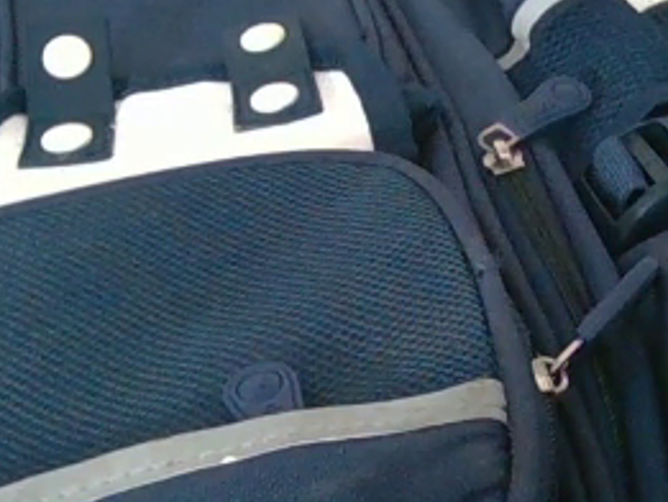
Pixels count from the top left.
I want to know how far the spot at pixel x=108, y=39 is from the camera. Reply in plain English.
The distance between the lens and the spot at pixel x=108, y=39 is 32.1cm.
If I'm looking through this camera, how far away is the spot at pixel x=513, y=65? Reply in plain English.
The camera is separated from the spot at pixel x=513, y=65 by 31.3cm.
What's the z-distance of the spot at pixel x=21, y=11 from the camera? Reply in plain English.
The distance between the lens and the spot at pixel x=21, y=11 is 34.5cm.
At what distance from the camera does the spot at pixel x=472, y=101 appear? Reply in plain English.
In camera coordinates, the spot at pixel x=472, y=101 has a depth of 28.1cm.
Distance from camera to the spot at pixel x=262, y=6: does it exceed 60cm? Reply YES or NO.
NO
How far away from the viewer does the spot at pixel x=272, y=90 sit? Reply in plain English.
From the lens, the spot at pixel x=272, y=90 is about 29.2cm away.
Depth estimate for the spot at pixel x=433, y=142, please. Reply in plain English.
The estimated depth of the spot at pixel x=433, y=142 from the camera is 27.2cm.
